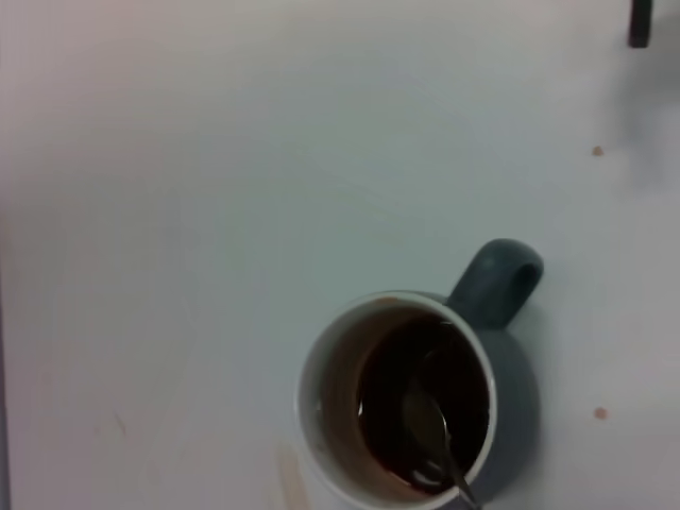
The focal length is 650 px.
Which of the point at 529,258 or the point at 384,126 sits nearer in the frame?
the point at 529,258

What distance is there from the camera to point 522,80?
328 millimetres

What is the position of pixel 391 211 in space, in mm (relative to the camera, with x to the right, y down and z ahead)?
(31, -24, 341)

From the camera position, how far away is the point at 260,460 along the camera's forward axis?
34.4cm

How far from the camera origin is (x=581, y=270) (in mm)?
297

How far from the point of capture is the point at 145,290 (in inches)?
15.68

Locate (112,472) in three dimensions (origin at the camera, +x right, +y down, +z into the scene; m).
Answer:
(-0.129, 0.125, 0.381)

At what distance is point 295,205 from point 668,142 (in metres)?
0.188

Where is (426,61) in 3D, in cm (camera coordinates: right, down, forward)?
(5.1, -10.6, 35.1)

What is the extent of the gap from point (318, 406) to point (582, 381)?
11.8 cm

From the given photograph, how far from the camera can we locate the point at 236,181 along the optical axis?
38.7 centimetres

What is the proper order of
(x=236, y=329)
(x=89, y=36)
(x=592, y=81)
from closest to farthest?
(x=592, y=81) < (x=236, y=329) < (x=89, y=36)

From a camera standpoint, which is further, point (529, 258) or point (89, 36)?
point (89, 36)

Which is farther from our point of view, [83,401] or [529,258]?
[83,401]

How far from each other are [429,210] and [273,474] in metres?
0.159

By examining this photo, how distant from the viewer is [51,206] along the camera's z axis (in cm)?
44.4

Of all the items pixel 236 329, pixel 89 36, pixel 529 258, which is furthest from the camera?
pixel 89 36

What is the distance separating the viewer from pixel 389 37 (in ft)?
1.195

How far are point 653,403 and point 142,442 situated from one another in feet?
0.882

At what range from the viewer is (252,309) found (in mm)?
365

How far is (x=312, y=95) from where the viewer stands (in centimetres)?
37.7

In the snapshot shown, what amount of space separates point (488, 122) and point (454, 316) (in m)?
0.137

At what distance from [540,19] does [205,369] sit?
0.259m
